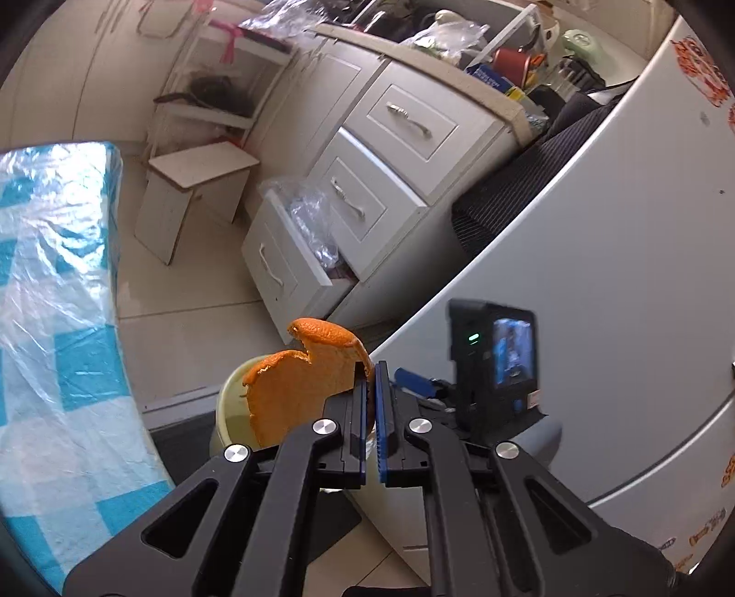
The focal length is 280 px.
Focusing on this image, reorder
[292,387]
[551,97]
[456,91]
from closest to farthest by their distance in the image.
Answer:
[292,387] → [456,91] → [551,97]

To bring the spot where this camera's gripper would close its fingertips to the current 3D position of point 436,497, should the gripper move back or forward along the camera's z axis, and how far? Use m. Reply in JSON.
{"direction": "back", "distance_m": 0.081}

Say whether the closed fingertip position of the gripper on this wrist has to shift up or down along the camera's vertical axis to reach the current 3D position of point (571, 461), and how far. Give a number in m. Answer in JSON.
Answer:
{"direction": "down", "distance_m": 0.174}

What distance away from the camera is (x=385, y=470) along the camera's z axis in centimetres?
6.4

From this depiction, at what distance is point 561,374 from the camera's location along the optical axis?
0.851 ft

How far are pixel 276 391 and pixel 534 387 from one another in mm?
167

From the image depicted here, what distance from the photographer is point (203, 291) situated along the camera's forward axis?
69.2 centimetres

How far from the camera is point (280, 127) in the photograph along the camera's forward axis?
2.501 feet

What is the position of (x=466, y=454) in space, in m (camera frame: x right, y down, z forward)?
(0.027, 0.041, 0.062)

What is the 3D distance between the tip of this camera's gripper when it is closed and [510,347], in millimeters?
92

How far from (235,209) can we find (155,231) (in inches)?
13.34

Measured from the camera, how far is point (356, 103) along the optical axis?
0.57 metres

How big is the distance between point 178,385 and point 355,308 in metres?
0.47

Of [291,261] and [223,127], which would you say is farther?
[223,127]

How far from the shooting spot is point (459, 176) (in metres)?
0.47

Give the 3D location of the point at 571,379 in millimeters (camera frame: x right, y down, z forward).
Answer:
(236, 92, 251)

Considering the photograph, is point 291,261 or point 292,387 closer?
point 292,387

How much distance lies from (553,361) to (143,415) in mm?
694

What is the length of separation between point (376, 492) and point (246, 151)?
1.12 meters

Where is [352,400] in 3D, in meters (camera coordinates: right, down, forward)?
(-0.004, 0.034, 0.090)

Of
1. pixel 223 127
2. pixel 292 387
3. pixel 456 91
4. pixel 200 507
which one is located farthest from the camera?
pixel 223 127

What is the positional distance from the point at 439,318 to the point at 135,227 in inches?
35.01

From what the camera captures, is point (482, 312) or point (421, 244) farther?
point (421, 244)

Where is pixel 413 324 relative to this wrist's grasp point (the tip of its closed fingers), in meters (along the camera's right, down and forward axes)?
(0.065, 0.001, 0.246)

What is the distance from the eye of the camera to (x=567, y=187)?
23.5 cm

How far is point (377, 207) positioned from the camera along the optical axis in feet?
1.85

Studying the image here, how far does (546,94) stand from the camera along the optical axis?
1.840 ft
